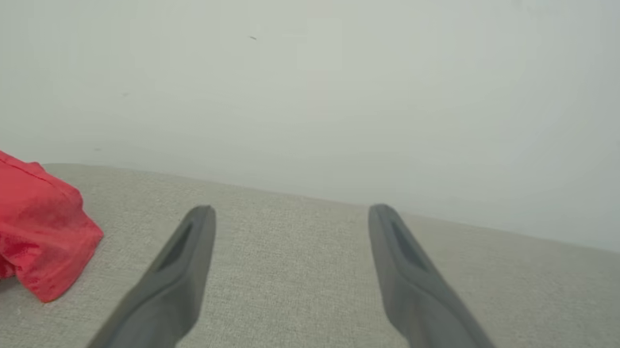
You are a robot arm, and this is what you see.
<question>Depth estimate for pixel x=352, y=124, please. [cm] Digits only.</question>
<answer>64.5</answer>
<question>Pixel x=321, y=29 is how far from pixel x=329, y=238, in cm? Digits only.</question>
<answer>33.8</answer>
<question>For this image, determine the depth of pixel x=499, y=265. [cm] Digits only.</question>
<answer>40.7</answer>
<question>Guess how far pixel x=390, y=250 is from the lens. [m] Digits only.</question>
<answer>0.086</answer>
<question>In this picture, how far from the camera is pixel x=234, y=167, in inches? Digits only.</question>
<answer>27.4</answer>
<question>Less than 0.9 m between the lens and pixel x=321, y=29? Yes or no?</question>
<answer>Yes</answer>
